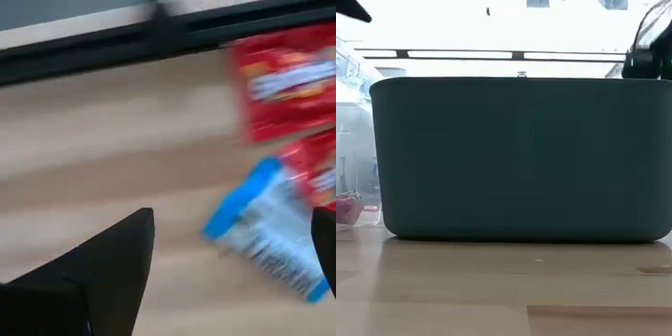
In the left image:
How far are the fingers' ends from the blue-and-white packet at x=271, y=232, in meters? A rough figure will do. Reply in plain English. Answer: The separation between the fingertips and the blue-and-white packet at x=271, y=232 measures 0.11 meters.
